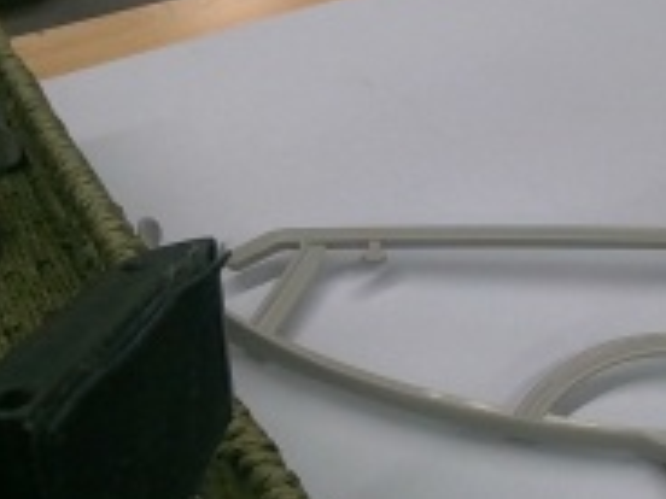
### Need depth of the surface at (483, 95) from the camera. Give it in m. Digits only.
0.429

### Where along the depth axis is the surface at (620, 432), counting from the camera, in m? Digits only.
0.256

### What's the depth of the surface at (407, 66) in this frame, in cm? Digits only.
45.3

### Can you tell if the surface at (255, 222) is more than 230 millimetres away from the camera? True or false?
True

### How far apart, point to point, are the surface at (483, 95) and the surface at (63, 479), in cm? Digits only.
39.1

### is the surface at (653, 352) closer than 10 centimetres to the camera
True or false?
False

